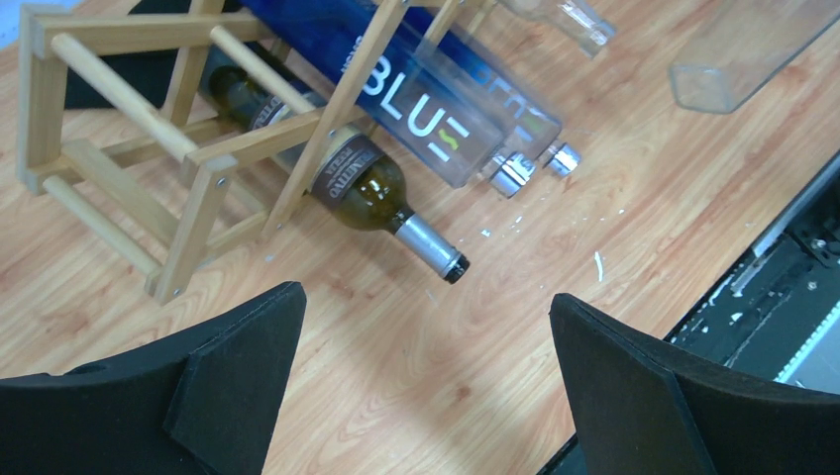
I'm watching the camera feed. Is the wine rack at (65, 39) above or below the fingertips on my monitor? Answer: Above.
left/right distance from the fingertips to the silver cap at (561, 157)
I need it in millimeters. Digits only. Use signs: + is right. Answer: 124
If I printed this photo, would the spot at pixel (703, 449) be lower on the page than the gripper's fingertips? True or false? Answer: True.
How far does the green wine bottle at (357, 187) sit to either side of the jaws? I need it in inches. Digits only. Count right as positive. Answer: -2.4
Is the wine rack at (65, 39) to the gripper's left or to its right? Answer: left
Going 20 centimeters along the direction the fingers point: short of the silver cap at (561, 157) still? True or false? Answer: True.
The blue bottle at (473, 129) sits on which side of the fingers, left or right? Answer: right
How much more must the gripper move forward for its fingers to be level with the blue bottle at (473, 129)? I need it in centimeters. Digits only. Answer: 17.8
